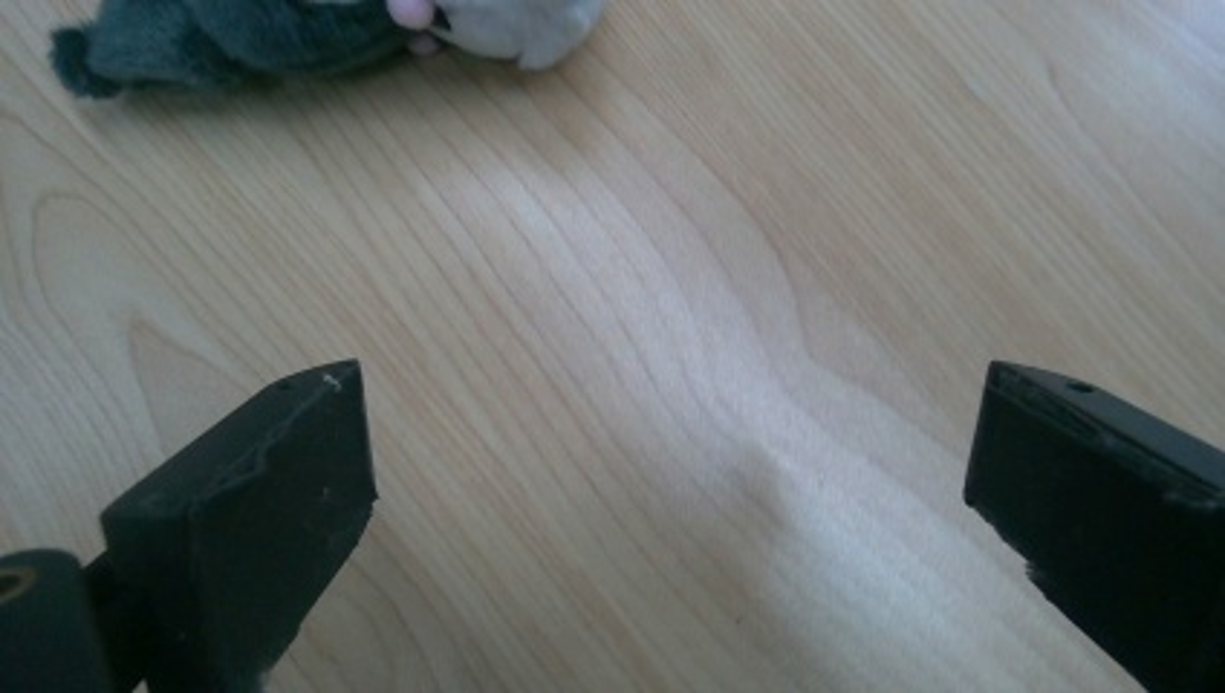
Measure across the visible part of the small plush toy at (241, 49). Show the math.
Real size ~ 12.3 cm
Endpoints: (53, 49), (573, 49)
Apparent size = 573 - 53 = 520 px
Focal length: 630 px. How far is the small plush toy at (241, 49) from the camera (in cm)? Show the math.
Depth = focal length * real size / apparent size = 630 * 12.3 / 520 = 14.9 cm
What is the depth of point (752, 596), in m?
0.138
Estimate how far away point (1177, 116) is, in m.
0.171
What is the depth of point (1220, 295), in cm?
15.9
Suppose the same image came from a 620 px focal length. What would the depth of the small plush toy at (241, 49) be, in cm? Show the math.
Depth = focal length * real size / apparent size = 620 * 12.3 / 520 = 14.7 cm
